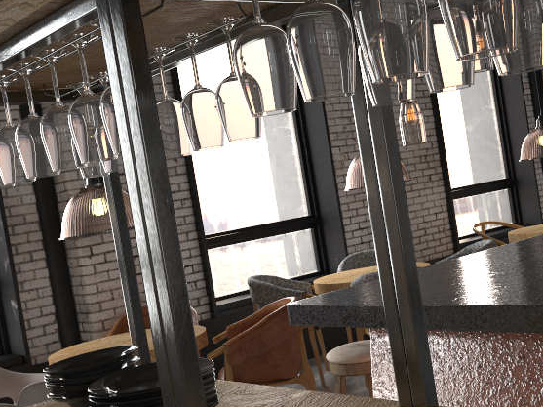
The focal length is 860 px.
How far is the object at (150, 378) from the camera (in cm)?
209.5
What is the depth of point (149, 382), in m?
2.072
